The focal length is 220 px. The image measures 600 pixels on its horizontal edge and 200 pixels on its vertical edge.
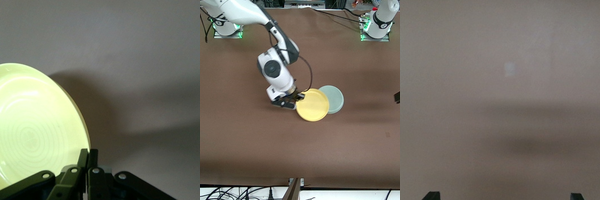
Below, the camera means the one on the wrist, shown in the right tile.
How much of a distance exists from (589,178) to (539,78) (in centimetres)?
27.5

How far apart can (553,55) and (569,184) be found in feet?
1.037

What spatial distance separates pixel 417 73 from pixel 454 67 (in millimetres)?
94

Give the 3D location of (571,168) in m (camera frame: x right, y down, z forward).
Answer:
(0.176, 0.168, 0.514)

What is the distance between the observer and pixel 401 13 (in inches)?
21.00

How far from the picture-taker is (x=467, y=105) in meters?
0.538

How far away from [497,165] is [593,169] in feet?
0.776

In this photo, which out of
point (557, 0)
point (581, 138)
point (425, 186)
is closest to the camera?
point (557, 0)

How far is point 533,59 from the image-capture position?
0.493m

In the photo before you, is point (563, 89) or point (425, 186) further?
point (425, 186)

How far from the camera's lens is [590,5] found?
0.454 metres

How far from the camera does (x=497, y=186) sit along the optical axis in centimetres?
55.6

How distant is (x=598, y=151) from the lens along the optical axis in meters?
0.497

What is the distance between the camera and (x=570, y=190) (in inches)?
20.58

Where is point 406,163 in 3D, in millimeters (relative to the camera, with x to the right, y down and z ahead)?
(-248, 170, 595)

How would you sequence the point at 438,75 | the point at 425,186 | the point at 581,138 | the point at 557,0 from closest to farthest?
the point at 557,0 → the point at 581,138 → the point at 438,75 → the point at 425,186

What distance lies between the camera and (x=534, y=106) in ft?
1.667

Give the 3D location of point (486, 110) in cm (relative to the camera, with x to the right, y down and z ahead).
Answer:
(-3.2, 2.5, 53.2)

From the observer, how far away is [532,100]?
0.506m

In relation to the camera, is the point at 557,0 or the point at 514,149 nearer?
the point at 557,0

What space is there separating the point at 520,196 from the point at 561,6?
1.515 ft

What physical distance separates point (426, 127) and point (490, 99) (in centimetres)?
18.5
